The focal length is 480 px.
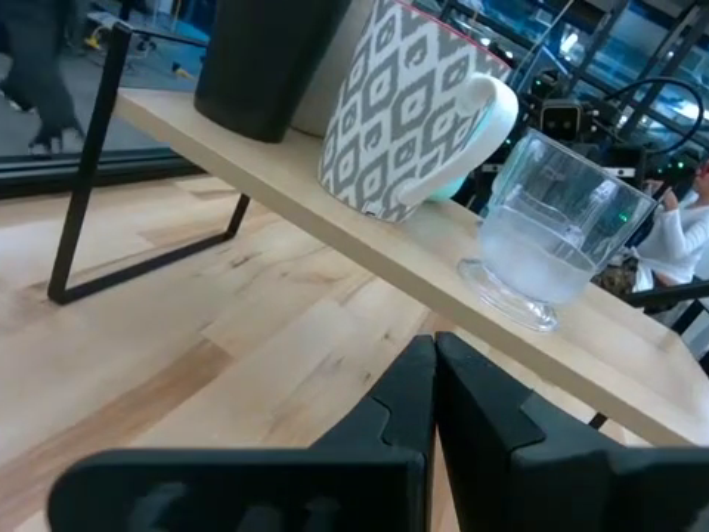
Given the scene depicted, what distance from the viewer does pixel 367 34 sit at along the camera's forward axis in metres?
0.245

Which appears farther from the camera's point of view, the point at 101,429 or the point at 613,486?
the point at 101,429

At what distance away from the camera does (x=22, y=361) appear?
0.276m

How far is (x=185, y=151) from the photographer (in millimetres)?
262

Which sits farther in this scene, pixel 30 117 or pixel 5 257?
pixel 30 117

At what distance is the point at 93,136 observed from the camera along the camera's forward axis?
0.278 metres

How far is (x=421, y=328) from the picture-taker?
510mm

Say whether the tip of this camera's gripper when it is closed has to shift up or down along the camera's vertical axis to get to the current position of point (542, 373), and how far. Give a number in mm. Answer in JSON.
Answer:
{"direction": "down", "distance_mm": 33}

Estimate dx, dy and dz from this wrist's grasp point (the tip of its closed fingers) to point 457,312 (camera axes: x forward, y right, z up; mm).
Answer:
(127, 34, -3)

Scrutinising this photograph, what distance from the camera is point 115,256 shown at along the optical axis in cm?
38.8

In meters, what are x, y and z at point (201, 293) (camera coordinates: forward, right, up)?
(0.397, -0.123, -0.022)

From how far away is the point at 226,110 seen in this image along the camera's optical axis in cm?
29.3

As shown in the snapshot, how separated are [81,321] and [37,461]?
10.6cm

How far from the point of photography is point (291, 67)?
28.5cm

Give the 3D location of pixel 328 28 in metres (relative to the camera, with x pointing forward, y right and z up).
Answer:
(0.282, -0.015, 0.139)

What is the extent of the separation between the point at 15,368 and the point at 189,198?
0.950 feet

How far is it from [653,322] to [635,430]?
7.15 inches

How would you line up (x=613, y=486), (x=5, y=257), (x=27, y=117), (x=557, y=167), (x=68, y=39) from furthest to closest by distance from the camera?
1. (x=68, y=39)
2. (x=27, y=117)
3. (x=5, y=257)
4. (x=557, y=167)
5. (x=613, y=486)

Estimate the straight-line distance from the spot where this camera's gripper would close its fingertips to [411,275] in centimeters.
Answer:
13.2

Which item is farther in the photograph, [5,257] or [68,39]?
[68,39]

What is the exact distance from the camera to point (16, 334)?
11.38 inches

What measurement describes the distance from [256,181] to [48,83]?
10.911 ft

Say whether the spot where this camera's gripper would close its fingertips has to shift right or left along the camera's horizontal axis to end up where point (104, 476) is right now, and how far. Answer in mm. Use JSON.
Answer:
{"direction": "left", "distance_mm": 37}

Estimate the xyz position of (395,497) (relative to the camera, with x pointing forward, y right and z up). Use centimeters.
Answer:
(3.6, 0.3, -1.7)

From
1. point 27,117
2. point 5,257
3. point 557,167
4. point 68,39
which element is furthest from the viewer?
point 68,39

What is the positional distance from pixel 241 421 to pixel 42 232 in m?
0.216

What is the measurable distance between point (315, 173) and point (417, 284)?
0.107 meters
